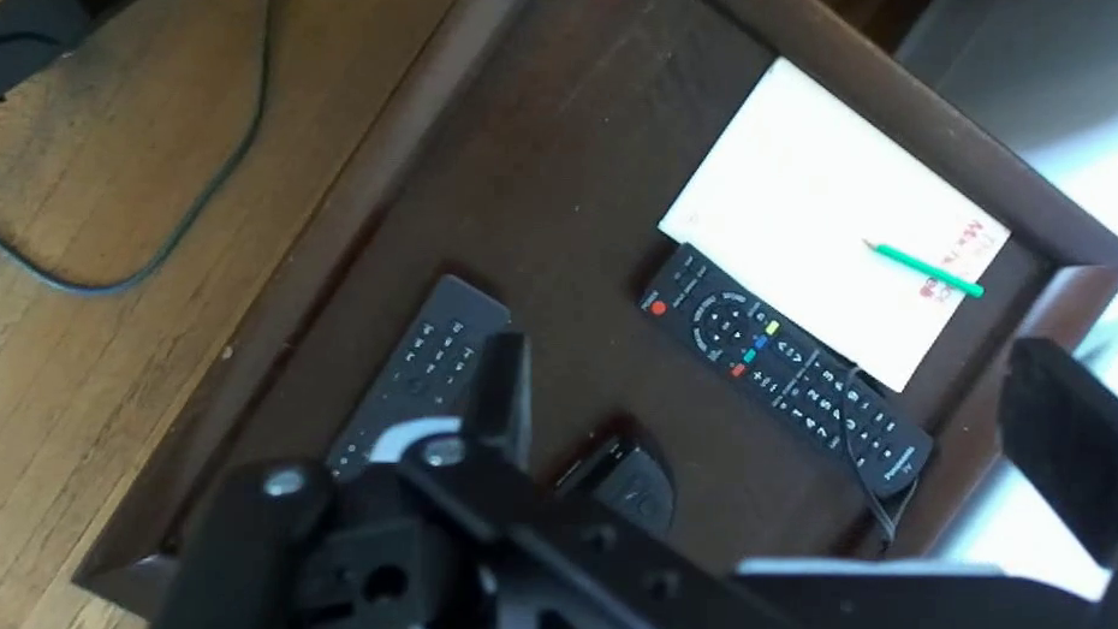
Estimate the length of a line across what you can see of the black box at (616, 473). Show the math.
True size ≈ 6.0 cm
Edge pixels: (580, 459), (674, 497)
Size in pixels = √((674 - 580)² + (497 - 459)²) = 101 px
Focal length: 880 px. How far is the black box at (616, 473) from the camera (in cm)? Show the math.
Distance from the camera = focal length × true size / size in pixels = 880 × 6.0 / 101 = 52.3 cm
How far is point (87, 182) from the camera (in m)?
1.102
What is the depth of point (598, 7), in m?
0.503
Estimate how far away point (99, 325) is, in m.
1.141
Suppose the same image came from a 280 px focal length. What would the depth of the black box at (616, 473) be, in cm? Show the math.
Distance from the camera = focal length × true size / size in pixels = 280 × 6.0 / 101 = 16.6 cm
